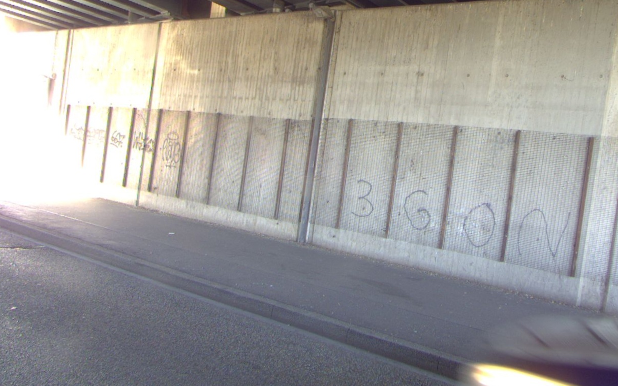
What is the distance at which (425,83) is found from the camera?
338 inches

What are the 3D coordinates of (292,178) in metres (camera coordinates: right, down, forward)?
(-0.31, -0.28, 10.27)

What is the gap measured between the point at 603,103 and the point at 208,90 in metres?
8.44

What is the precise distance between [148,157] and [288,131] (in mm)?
4667

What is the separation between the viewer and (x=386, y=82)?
9054 millimetres

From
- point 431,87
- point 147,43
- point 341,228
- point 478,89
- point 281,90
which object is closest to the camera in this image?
point 478,89

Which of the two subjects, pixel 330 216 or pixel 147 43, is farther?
pixel 147 43

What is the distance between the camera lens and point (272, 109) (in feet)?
35.1

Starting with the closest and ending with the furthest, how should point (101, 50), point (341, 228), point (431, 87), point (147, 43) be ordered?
point (431, 87), point (341, 228), point (147, 43), point (101, 50)

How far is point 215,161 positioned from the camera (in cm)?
1171

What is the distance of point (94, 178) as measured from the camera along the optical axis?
14.6 m

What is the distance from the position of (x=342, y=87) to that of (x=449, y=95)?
2.21 m

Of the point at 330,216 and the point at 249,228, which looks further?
the point at 249,228

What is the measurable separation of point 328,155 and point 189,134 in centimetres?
414

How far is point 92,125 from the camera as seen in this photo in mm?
14847

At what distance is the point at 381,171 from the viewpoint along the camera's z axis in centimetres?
901

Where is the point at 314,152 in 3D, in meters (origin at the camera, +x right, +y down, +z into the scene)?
(0.12, -0.77, 9.91)

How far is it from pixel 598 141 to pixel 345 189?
4428mm

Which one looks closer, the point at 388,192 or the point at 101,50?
the point at 388,192

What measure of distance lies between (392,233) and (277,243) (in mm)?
2281

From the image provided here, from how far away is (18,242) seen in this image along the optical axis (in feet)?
27.6

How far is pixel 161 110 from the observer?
42.6 ft

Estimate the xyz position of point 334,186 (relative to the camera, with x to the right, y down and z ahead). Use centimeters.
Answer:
(50, -12, 963)
